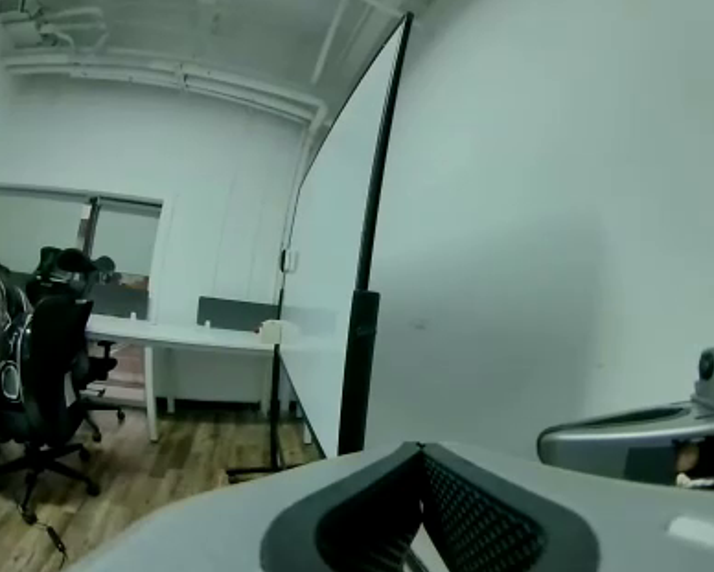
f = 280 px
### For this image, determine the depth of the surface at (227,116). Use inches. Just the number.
100.5

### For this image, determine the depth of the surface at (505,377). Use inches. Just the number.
26.4

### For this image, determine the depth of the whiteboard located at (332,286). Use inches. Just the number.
20.9

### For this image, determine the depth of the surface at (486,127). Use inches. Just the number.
36.2

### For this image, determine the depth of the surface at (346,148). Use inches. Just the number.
24.6

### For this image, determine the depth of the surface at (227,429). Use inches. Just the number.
80.6

